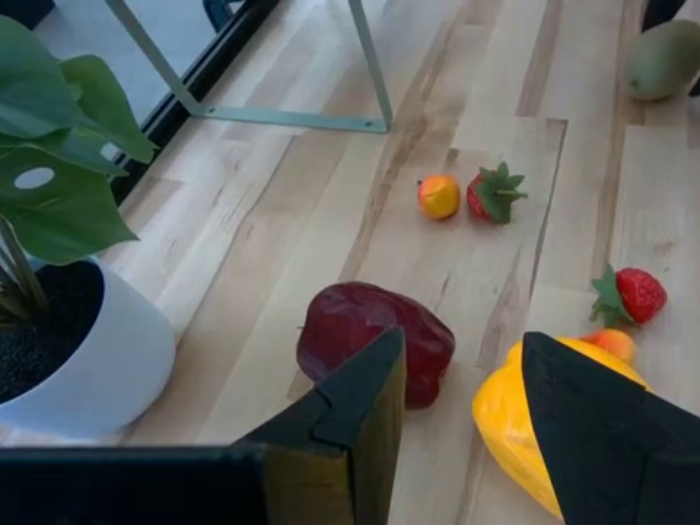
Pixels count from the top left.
Query: Please report the left/right offset of the yellow pepper from the gripper.
Options: 1.0 in to the left | 1.0 in to the right
Result: 1.0 in to the right
Query: How far must the jaws travel forward to reach the level of the orange fruit seen at (438, 190)?
Options: 13.5 in | 30.6 in | 9.0 in | 20.3 in
Result: 9.0 in
Query: Determine if the end effector, advanced 6.4 in along its pointing direction, would still be short of the yellow pepper.
Options: Yes | No
Result: No
